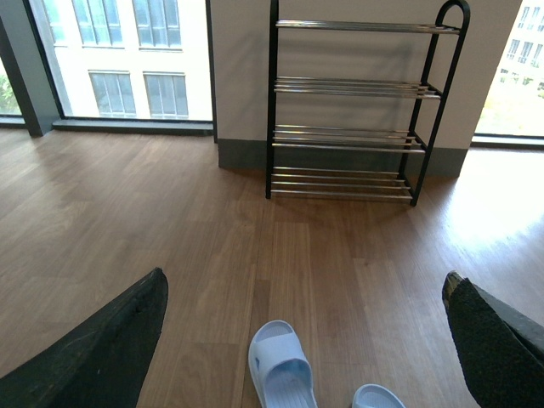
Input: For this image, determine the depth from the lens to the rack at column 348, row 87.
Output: The rack at column 348, row 87 is at a depth of 1.069 metres.
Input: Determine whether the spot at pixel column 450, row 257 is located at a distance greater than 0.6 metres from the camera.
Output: Yes.
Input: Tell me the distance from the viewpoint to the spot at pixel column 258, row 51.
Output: From the viewpoint of this photo, the spot at pixel column 258, row 51 is 1.043 metres away.
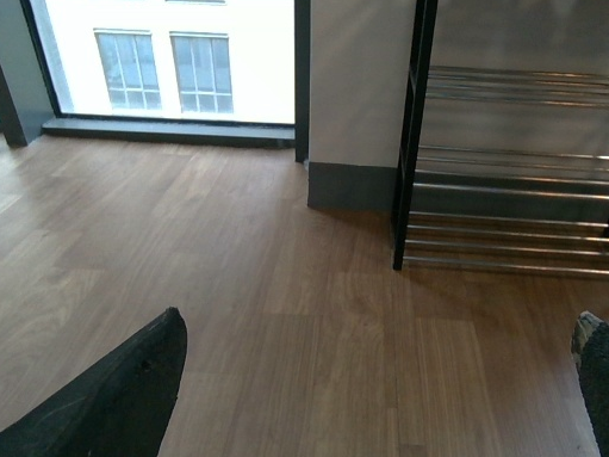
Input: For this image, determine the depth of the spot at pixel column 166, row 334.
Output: The spot at pixel column 166, row 334 is at a depth of 0.091 metres.
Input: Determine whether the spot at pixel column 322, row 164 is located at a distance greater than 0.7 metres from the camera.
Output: Yes.
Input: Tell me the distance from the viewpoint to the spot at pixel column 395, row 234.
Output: From the viewpoint of this photo, the spot at pixel column 395, row 234 is 1.035 metres away.
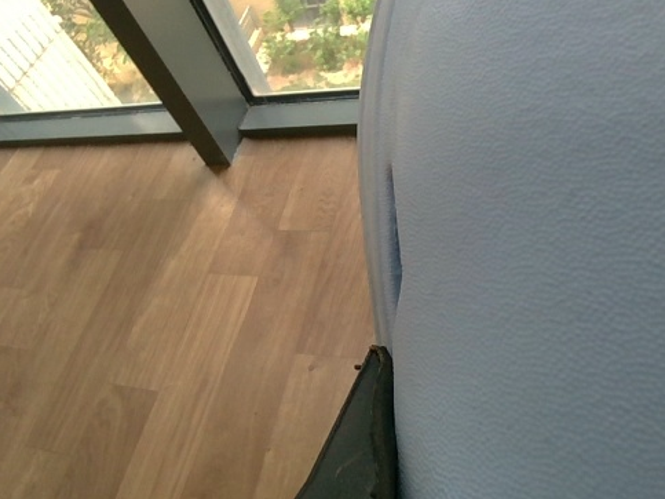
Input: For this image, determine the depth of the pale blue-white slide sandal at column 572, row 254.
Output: The pale blue-white slide sandal at column 572, row 254 is at a depth of 0.061 metres.
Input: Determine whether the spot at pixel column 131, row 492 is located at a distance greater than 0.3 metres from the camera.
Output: Yes.
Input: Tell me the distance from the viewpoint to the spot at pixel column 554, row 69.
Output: From the viewpoint of this photo, the spot at pixel column 554, row 69 is 0.062 metres away.
